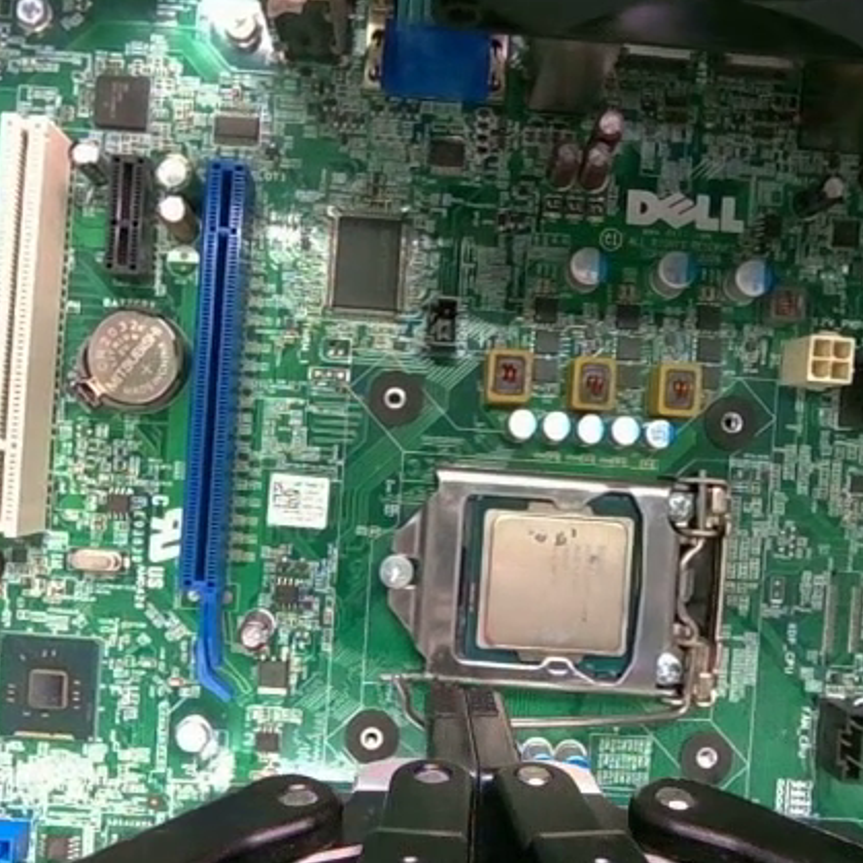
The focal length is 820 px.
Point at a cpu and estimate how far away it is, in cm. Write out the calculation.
Location: (555, 583)
Endpoints: (480, 575), (632, 586)
Apparent size = √((632 - 480)² + (586 - 575)²) = 152 px
True size ≈ 3.3 cm
Depth = focal length · true size / apparent size = 820 · 3.3 / 152 = 17.8 cm
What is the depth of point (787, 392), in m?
0.183
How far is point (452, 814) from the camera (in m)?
0.103
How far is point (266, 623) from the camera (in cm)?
17.8
